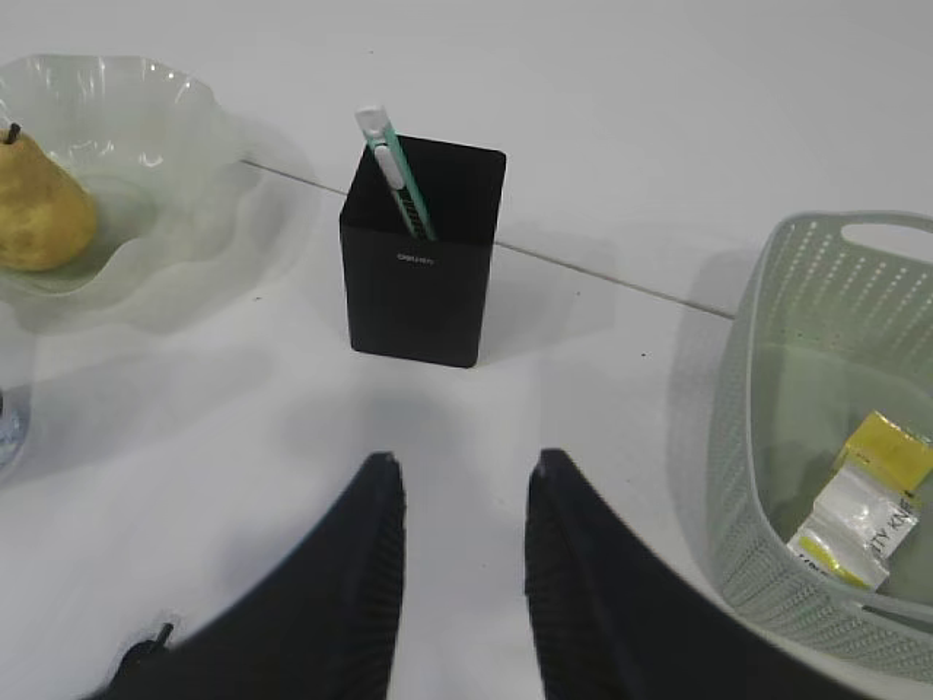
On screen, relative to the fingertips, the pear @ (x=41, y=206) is higher.
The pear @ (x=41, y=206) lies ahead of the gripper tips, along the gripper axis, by 304mm.
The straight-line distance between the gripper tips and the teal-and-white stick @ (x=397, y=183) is 292mm.
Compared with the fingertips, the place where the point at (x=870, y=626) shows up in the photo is lower.
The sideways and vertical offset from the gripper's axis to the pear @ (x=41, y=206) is 231mm left and 36mm down.
